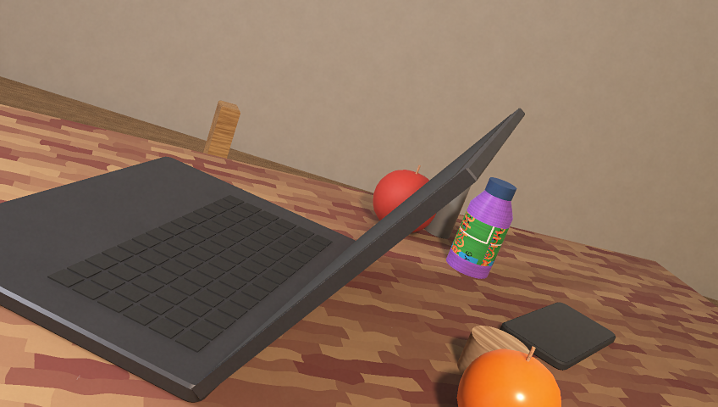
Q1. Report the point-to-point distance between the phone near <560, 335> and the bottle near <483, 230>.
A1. 133 millimeters.

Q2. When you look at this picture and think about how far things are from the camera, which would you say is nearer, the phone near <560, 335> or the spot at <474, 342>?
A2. The spot at <474, 342>.

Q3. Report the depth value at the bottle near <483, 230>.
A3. 764 millimeters.

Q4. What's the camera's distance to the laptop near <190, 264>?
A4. 557 millimeters.

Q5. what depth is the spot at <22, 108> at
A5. 3351 millimeters.

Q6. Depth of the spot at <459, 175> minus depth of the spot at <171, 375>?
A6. -72 millimeters.

